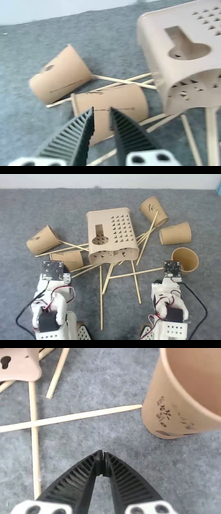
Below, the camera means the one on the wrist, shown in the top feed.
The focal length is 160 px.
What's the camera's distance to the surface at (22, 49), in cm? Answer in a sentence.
From the lens, the surface at (22, 49) is about 37.6 centimeters away.
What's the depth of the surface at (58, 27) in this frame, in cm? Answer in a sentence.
Relative to the camera, the surface at (58, 27) sits at a depth of 40.5 centimeters.
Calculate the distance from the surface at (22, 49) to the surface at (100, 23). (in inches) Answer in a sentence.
The estimated distance from the surface at (100, 23) to the surface at (22, 49) is 7.8 inches.
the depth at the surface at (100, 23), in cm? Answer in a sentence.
The surface at (100, 23) has a depth from the camera of 38.3 centimeters.
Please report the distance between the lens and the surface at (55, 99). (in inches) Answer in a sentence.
The camera sees the surface at (55, 99) at a depth of 9.9 inches.
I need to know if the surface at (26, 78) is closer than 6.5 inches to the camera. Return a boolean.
false
